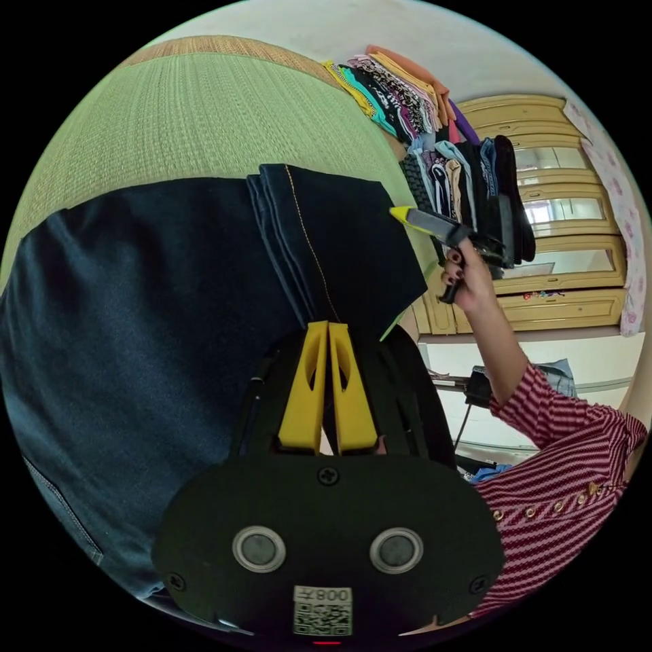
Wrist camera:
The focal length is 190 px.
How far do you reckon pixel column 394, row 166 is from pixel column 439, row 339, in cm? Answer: Approx. 133.2 cm.
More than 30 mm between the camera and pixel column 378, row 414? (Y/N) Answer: Y.
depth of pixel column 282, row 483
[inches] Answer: Approx. 1.7 in.
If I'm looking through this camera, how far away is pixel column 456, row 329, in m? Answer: Approx. 1.278 m.
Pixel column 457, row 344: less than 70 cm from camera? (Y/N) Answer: N.
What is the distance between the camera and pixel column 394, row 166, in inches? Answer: Approx. 16.5 in.
